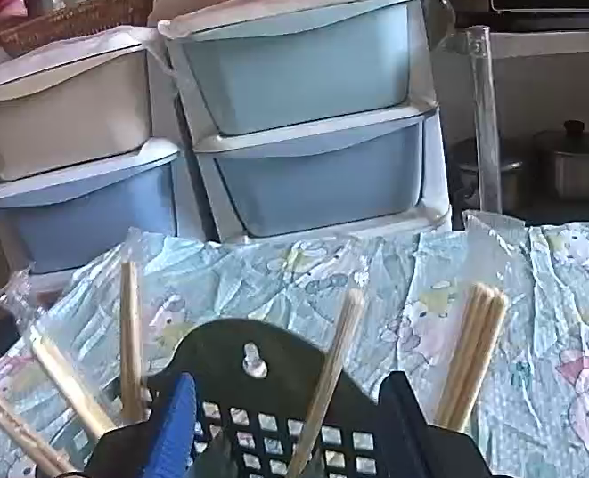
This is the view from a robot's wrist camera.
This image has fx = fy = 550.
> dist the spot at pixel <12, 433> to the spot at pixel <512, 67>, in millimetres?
around 1083 mm
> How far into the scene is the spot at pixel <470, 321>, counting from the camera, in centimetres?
around 17.5 cm
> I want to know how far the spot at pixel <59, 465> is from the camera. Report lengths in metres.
around 0.214 m
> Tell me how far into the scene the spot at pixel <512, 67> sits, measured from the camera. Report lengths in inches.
around 40.1 in
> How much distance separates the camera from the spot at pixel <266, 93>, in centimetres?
around 68.2 cm
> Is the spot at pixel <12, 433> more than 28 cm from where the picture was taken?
no
